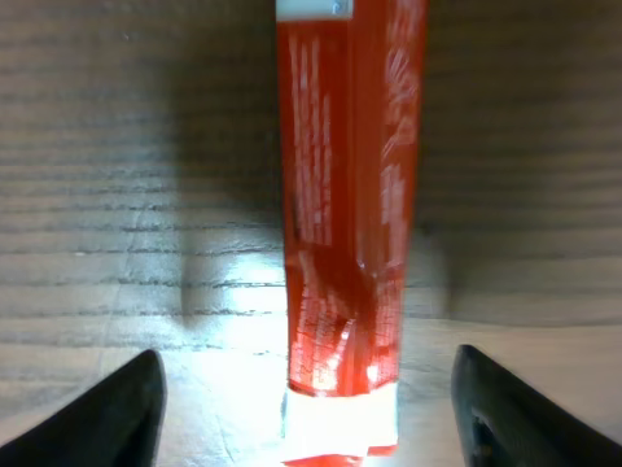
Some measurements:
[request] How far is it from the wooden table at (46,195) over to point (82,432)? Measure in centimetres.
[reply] 5.8
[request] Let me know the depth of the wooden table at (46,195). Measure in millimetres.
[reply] 96
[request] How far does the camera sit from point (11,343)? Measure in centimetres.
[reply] 11.1
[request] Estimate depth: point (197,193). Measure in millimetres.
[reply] 97
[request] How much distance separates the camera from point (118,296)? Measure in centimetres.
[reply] 10.6
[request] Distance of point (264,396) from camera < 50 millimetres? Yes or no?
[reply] No.
